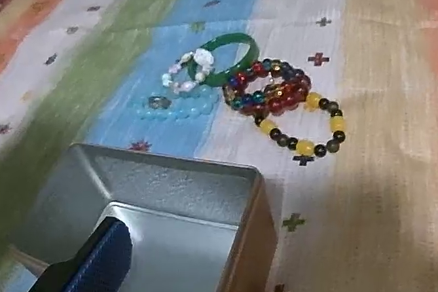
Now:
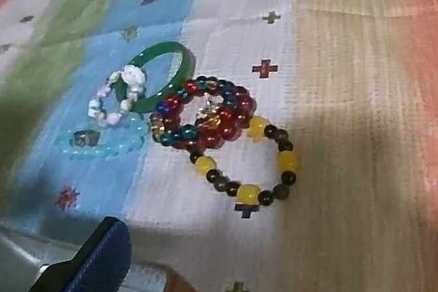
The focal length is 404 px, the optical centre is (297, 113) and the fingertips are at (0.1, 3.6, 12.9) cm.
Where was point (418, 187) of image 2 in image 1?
out of view
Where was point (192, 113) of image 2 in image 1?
[257, 87]
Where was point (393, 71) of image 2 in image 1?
[422, 67]
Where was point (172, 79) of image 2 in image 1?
[239, 61]
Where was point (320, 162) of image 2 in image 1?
[363, 128]
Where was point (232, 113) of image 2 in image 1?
[293, 87]
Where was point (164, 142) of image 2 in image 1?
[235, 105]
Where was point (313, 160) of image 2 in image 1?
[358, 126]
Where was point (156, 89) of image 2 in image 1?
[224, 68]
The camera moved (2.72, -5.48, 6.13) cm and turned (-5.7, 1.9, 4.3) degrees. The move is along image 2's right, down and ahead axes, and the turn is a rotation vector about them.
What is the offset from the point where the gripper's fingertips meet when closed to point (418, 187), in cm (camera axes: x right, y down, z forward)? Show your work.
Same point in image 1: out of view, so can't triangulate
Estimated depth: about 24.1 cm
Right of the camera: about 7.5 cm
Down from the camera: about 4.6 cm
Offset = (right, down, depth) - fingertips = (7.5, 4.6, 24.1) - (0.1, 3.6, 12.9) = (7.4, 1.0, 11.2) cm
If I closed now, would that point be between the fingertips? no
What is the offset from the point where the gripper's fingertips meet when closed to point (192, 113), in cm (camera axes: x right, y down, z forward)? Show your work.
Same point in image 1: (257, 87)
Lens distortion: small
Without the rotation = (257, 87) rotated by (5.7, -1.9, -4.3) degrees = (240, 50)
Shift in y = 50 - 113 = -63 px
Pixels from centre = 50 - 113 = -63 px
Depth = (focal length * move down - pixels from centre * move ahead) / shift = (404 * (-5.48) - (-63) * 6.13) / (-63) = (-2213.92 - (-386.19)) / (-63) = -1827.73 / (-63) = 29.0 cm
Right of the camera: about -7.7 cm
Down from the camera: about 0.0 cm
Offset = (right, down, depth) - fingertips = (-7.7, 0.0, 29.0) - (0.1, 3.6, 12.9) = (-7.8, -3.6, 16.1) cm
If I closed now, would that point be between the fingertips? no
